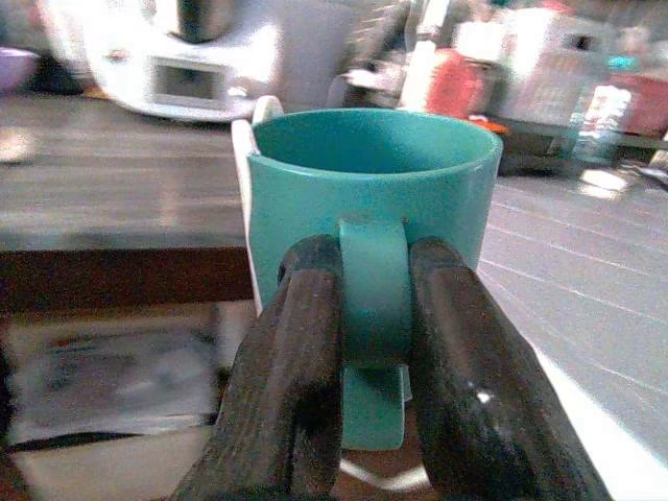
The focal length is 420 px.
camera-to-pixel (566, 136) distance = 33.9 inches.
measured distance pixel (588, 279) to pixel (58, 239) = 17.6 inches.
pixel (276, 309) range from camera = 2.7 inches.
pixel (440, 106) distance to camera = 28.0 inches.
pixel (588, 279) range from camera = 14.7 inches.
